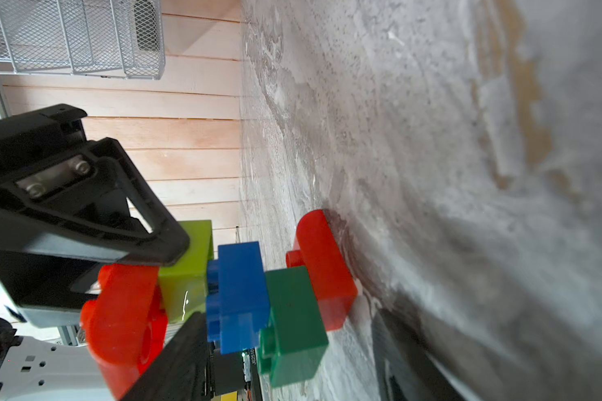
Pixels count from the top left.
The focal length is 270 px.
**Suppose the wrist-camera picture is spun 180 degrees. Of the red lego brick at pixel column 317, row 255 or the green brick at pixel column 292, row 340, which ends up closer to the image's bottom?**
the red lego brick

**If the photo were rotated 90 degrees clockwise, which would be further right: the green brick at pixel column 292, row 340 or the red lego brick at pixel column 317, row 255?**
the red lego brick

